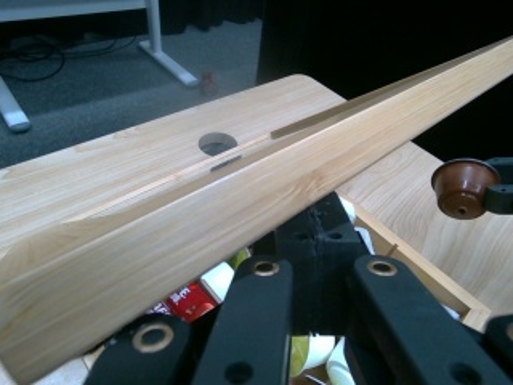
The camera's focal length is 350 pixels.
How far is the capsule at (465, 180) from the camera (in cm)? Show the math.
Physical size ≈ 4.9 cm
Opposite edges: (465, 159), (465, 218)
Size in pixels = 218 − 159 = 59 px
Distance = focal length × physical size / size in pixels = 350 × 4.9 / 59 = 29.1 cm
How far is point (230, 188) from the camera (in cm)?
7.1
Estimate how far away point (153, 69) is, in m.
1.78
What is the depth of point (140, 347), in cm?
5.5
